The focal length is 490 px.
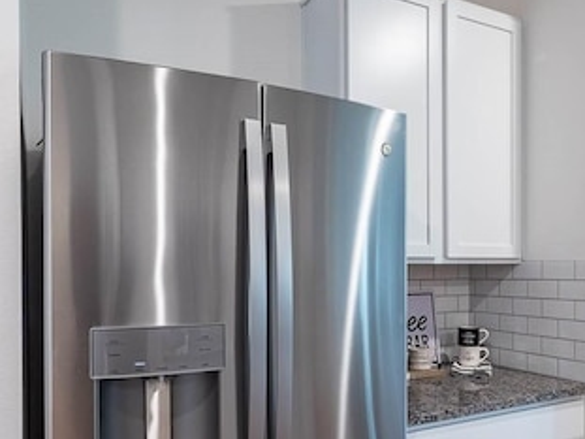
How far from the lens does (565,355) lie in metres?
1.82

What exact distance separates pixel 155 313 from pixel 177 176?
0.92 feet

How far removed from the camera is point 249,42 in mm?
2011

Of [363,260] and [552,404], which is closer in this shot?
[363,260]

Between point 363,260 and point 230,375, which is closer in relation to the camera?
point 230,375

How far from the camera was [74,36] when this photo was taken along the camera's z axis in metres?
1.75

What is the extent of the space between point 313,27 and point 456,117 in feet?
2.15

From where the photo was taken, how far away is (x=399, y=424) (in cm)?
122

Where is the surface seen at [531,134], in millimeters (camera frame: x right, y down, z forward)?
(1018, -350, 2091)

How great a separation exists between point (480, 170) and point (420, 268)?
0.52 meters

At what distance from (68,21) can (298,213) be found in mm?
1161

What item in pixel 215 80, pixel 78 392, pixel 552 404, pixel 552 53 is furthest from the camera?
pixel 552 53

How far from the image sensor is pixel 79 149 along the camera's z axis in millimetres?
965

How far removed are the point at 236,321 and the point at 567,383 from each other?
141 cm

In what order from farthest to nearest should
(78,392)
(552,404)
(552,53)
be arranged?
(552,53), (552,404), (78,392)

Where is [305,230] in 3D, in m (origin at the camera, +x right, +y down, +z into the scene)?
(0.03, 0.03, 1.14)

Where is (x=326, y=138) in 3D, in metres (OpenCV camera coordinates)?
(0.08, -0.18, 1.19)

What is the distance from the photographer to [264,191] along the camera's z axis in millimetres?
1083

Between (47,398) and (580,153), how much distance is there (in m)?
1.92

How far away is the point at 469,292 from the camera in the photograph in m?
2.33

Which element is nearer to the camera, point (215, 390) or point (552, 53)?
point (215, 390)

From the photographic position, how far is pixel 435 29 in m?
1.94

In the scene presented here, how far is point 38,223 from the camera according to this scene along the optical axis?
1.20m
